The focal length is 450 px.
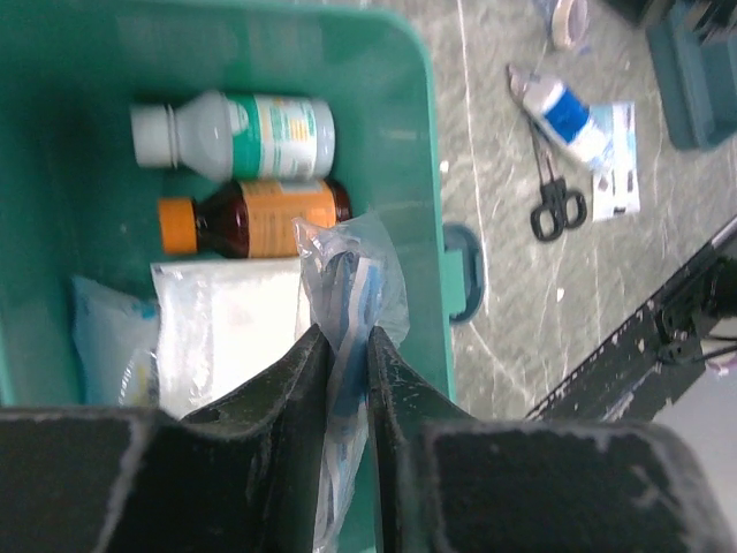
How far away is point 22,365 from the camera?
14.2cm

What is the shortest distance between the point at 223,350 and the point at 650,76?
1.472ft

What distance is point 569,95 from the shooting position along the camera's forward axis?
12.94 inches

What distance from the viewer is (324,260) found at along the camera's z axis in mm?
153

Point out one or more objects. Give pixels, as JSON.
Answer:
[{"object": "clear packet", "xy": [346, 277]}]

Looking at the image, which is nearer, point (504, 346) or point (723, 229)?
point (504, 346)

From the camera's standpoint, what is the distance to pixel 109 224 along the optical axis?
238 millimetres

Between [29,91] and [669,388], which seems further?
[669,388]

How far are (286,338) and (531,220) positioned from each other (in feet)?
0.762

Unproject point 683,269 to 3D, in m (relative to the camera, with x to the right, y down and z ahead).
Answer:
(0.329, -0.011, 0.464)

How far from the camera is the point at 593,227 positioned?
0.403m

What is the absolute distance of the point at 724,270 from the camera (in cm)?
46.4

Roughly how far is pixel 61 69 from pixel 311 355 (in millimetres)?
163

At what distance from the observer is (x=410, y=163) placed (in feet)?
0.640

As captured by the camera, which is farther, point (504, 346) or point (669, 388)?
point (669, 388)

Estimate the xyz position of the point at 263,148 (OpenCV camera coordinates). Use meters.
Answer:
(-0.053, -0.067, 0.229)

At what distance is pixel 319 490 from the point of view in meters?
0.115

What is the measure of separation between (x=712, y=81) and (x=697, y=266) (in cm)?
18.8
